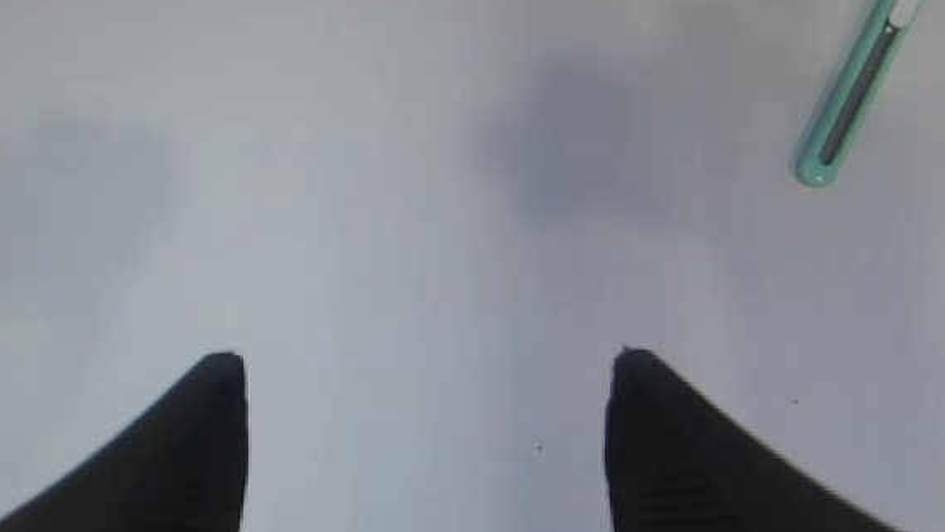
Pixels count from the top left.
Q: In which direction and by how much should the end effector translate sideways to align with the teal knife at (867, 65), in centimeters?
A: right: 19.0
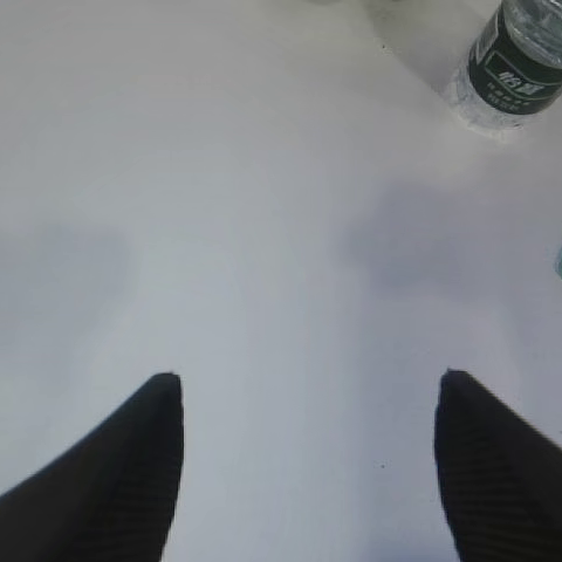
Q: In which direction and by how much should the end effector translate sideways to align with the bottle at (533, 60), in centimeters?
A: right: 11.4
